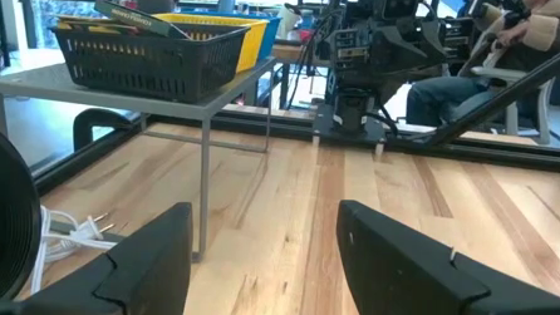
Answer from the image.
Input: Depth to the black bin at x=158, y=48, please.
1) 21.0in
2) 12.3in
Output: 2) 12.3in
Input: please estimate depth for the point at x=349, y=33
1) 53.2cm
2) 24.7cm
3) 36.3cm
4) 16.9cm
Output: 1) 53.2cm
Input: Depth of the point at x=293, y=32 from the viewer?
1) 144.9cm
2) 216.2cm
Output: 2) 216.2cm
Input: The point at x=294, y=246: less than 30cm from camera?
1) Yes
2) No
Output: 2) No
